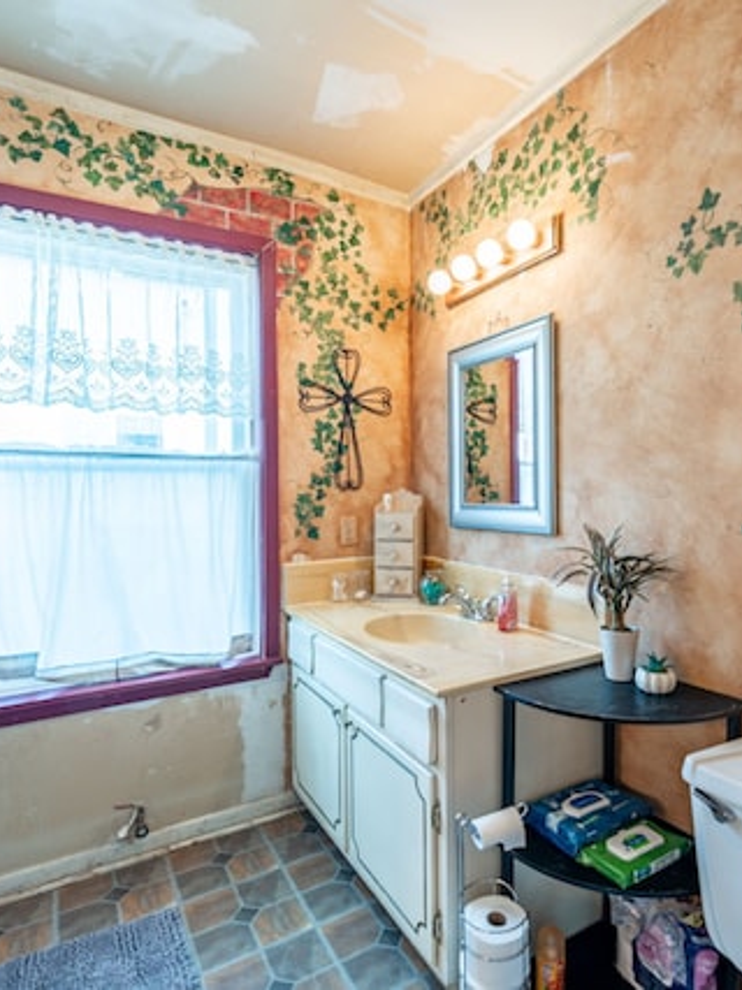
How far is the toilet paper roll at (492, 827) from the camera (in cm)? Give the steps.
Edges: (466, 828), (525, 828)
Physical span ≈ 13.2 cm
Span in the image = 525 − 466 = 59 px
Focal length ≈ 580 px
Depth = focal length × physical span / span in the image = 580 × 13.2 / 59 = 129.8 cm
